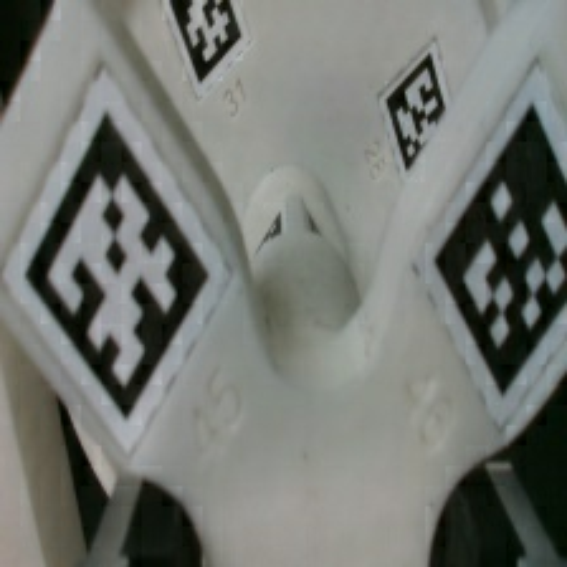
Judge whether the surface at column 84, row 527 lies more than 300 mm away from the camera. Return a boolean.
false
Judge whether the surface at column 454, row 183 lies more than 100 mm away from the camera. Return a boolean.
false
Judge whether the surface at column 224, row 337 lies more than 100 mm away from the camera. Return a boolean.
false
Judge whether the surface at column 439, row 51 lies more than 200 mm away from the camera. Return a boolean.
false
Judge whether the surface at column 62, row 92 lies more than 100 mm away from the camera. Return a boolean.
false
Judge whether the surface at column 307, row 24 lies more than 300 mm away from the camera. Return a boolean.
false
